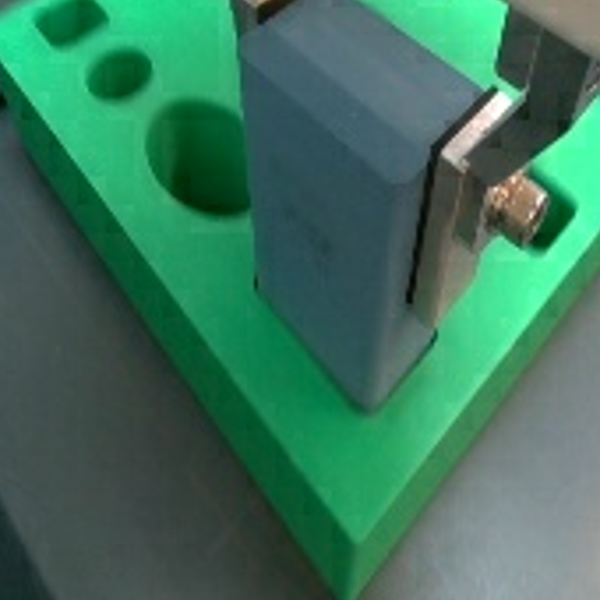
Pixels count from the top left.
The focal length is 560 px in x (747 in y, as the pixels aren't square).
(1) How far is point 291,368 from where the picture was taken, in inches? Roughly is fine.
Solution: 6 inches.
(2) How far is point 566,322 from where the picture was taken, in inches? Roughly is fine.
Solution: 9 inches.
(3) How far is point 428,347 from where the picture was taken, in inches? Roughly is fine.
Solution: 6 inches.
